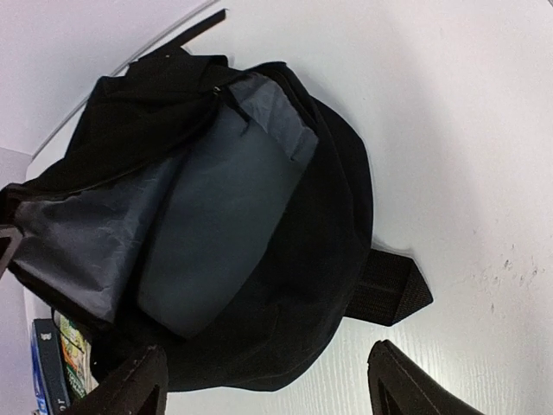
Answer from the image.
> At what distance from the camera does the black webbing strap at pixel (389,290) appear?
20.5 cm
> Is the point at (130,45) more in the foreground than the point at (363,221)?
no
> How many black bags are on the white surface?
There is one black bag on the white surface.
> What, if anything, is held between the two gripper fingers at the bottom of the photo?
Nothing is held between the two gripper fingers.
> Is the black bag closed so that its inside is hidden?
No, the bag is open and its grey lining is visible.
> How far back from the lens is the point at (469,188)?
18.9 cm
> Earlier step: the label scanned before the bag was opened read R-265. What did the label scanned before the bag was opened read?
R-265
